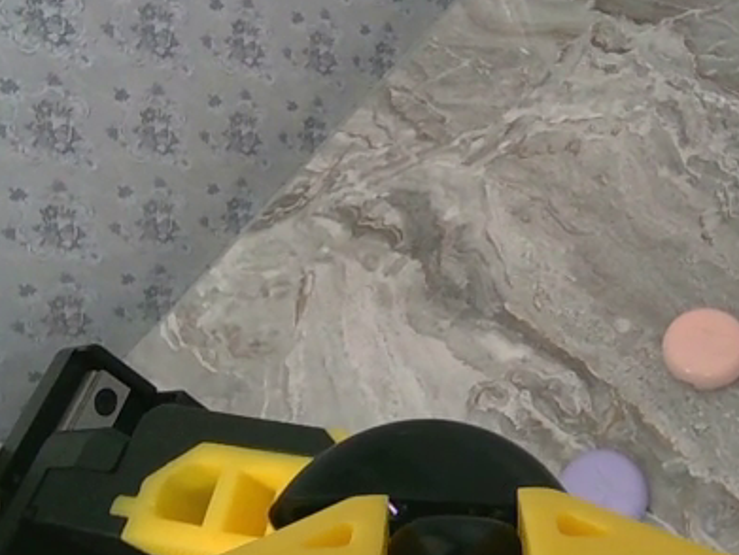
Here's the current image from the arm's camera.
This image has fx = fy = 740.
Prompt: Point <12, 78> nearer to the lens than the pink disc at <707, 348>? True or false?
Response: False

